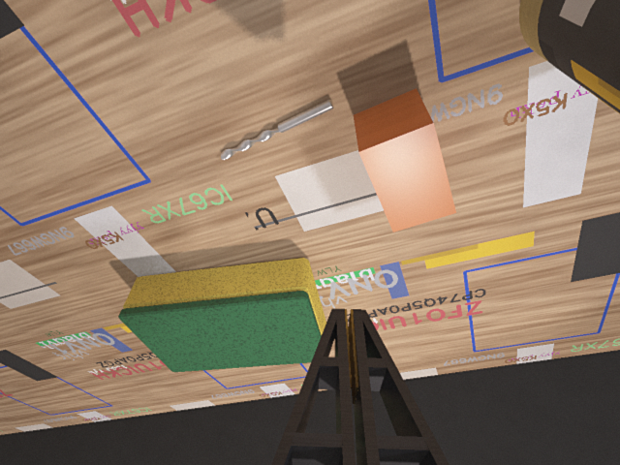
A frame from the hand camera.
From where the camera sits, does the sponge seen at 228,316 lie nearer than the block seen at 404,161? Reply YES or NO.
NO
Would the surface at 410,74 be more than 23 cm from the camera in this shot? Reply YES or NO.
NO
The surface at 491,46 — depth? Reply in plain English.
The distance from the camera to the surface at 491,46 is 13.3 cm.
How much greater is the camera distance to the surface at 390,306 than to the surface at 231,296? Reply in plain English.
Along the optical axis, the surface at 390,306 is offset behind the surface at 231,296 by 4.6 cm.
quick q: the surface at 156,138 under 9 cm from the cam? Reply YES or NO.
NO
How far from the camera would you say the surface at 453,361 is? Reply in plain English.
From the viewpoint of this photo, the surface at 453,361 is 30.3 cm away.
